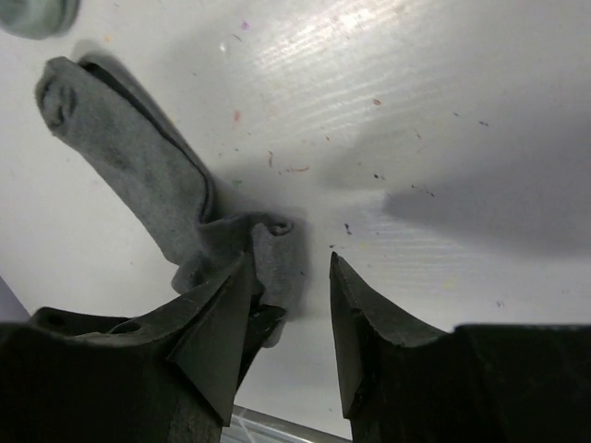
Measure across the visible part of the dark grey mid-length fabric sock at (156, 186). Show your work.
Actual size ≈ 20.8 cm
Edges: (40, 80), (290, 307)
Apparent size = √((290 - 40)² + (307 - 80)²) = 338 px
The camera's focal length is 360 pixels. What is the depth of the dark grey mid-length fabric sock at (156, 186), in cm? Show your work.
Distance from the camera = focal length · actual size / apparent size = 360 · 20.8 / 338 = 22.2 cm
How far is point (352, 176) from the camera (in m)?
0.165
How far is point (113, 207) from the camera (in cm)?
28.6
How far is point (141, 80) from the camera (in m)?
0.203
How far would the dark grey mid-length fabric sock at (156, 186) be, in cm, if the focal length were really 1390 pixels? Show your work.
Distance from the camera = focal length · actual size / apparent size = 1390 · 20.8 / 338 = 85.5 cm
